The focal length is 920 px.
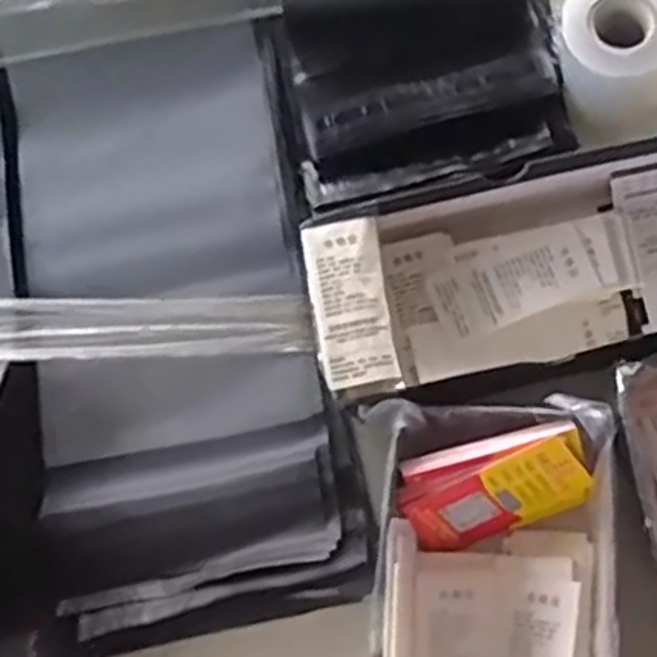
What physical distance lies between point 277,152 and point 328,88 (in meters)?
0.070

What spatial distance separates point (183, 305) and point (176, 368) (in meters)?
0.037

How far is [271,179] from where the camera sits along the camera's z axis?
0.558 meters

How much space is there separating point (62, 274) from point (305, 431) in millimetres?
174

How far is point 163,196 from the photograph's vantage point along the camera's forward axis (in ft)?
1.881

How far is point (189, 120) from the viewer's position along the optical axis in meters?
0.577

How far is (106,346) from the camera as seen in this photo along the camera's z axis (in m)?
0.543

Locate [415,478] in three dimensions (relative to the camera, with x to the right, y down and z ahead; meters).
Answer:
(0.045, 0.076, 0.460)

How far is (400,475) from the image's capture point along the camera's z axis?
461 millimetres

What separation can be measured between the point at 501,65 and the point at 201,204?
0.644ft

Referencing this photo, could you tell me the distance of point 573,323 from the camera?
0.511 metres

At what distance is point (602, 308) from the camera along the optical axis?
511 mm

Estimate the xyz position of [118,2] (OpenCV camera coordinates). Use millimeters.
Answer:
(-122, -196, 589)

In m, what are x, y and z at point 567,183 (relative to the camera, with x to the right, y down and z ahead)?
(0.137, -0.083, 0.509)

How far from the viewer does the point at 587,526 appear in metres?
0.473

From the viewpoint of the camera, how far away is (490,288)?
498 mm

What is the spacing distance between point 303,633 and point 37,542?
154 mm

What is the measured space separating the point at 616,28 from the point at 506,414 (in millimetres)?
237
